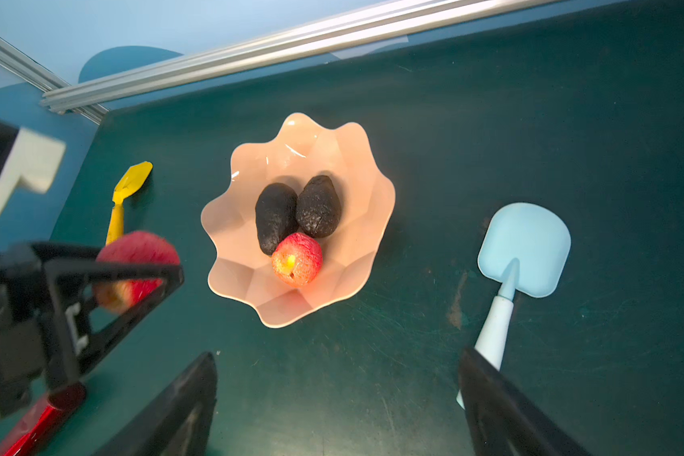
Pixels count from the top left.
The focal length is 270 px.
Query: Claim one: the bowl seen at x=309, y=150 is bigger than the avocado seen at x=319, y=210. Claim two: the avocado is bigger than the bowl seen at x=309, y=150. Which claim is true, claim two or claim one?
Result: Claim one
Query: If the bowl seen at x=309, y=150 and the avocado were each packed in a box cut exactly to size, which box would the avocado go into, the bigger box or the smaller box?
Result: The smaller box
